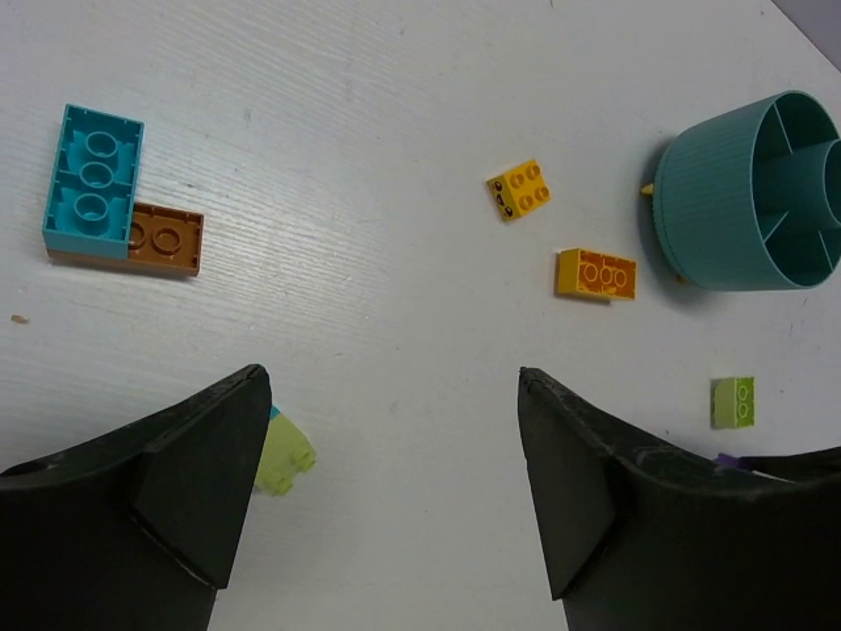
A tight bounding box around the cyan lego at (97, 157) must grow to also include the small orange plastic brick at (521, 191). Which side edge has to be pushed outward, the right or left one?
Right
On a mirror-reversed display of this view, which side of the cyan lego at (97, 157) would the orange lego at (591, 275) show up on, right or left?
Left
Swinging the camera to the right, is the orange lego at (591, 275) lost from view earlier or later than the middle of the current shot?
Later
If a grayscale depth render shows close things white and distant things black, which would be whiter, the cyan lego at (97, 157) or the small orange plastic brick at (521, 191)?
The cyan lego
